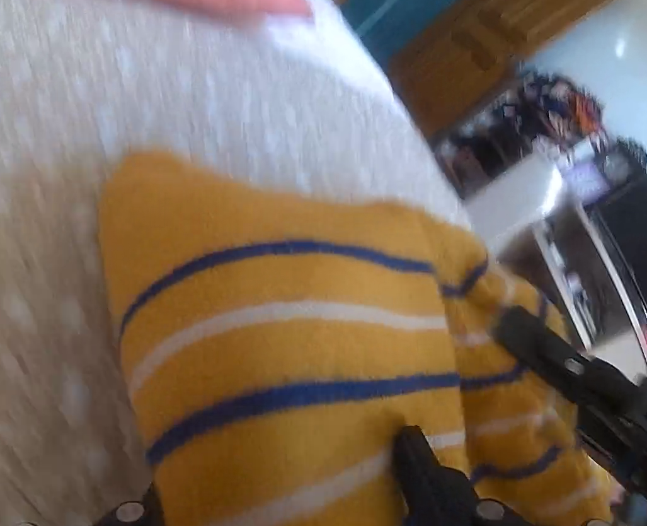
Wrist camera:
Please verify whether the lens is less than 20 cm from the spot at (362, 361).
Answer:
yes
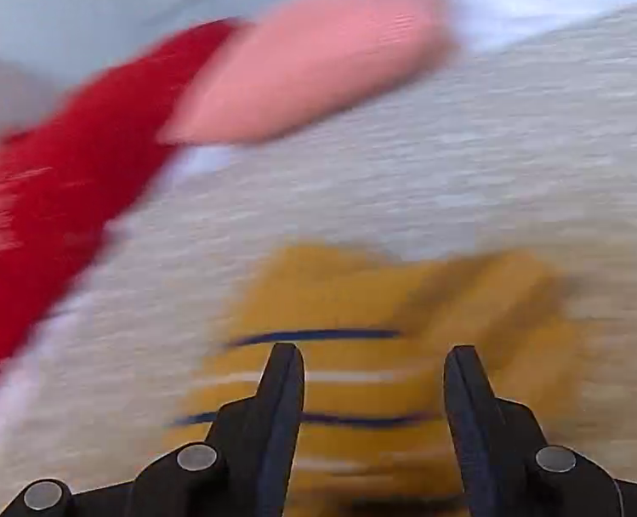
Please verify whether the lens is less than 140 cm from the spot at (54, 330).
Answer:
yes
